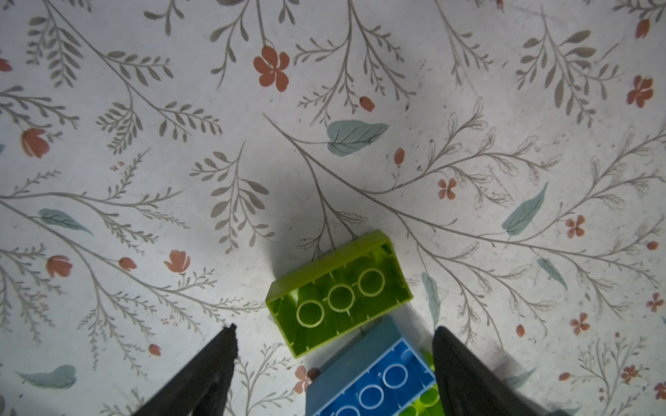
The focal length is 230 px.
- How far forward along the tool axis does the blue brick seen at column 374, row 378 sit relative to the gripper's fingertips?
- 0.3 in
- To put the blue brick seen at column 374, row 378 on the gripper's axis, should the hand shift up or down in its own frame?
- down
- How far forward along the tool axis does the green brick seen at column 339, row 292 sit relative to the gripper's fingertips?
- 0.9 in
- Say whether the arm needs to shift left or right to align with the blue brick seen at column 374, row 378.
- right
